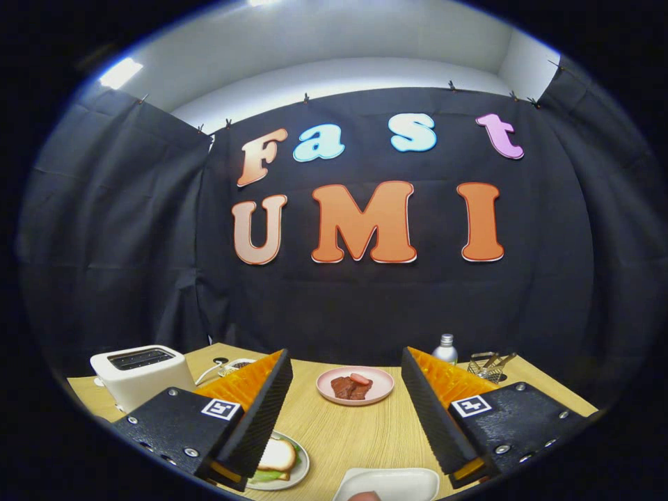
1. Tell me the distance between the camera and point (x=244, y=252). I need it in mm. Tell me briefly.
Around 973 mm.
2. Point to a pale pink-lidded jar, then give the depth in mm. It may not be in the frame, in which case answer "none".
none
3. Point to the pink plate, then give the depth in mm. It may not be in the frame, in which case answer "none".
(x=355, y=387), 457 mm
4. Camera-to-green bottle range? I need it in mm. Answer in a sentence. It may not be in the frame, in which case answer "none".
none
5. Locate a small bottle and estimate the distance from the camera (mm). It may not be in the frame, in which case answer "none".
(x=445, y=349), 390 mm
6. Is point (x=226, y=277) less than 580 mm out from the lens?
no
